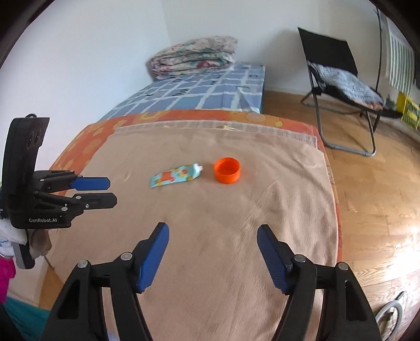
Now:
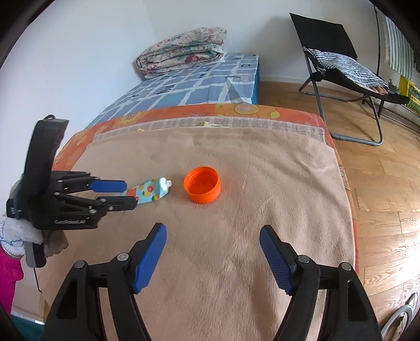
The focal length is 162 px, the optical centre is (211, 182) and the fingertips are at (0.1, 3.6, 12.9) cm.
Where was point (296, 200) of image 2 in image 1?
[293, 185]
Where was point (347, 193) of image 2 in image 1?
[332, 186]
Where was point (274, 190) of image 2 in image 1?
[277, 177]
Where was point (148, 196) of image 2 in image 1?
[183, 177]
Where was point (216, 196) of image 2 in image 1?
[237, 179]
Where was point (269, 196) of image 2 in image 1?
[274, 180]
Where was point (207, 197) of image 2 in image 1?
[232, 178]
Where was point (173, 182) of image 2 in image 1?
[204, 167]
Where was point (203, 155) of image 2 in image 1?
[225, 151]
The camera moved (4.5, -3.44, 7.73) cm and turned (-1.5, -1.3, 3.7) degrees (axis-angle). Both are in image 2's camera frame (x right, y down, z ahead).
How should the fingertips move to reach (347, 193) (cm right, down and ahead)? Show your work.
Same point in image 1: (332, 186)
Lens distortion: too large to triangulate
Estimated depth ~ 18.1 cm
Right of the camera ~ 20.8 cm
Down from the camera ~ 1.7 cm
Offset = (right, down, depth) - fingertips = (20.8, 1.7, 18.1) - (0.1, 3.6, 12.9) = (20.7, -1.9, 5.2) cm
Between the fingers? no
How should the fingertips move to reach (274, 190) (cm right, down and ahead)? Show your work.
Same point in image 1: (277, 177)
Lens distortion: small
Without the rotation = (277, 177) rotated by (1.5, 1.3, -3.7) degrees = (281, 168)
Disparity in y = 168 - 190 = -22 px
Pixels from centre = 168 - 182 = -14 px
Depth = (focal length * move down - pixels from centre * move ahead) / disparity = (162 * (-3.44) - (-14) * 7.73) / (-22) = (-557.28 - (-108.22)) / (-22) = -449.06 / (-22) = 20.4 cm
Right of the camera ~ 8.3 cm
Down from the camera ~ 1.1 cm
Offset = (right, down, depth) - fingertips = (8.3, 1.1, 20.4) - (0.1, 3.6, 12.9) = (8.2, -2.5, 7.5) cm
Between the fingers? no
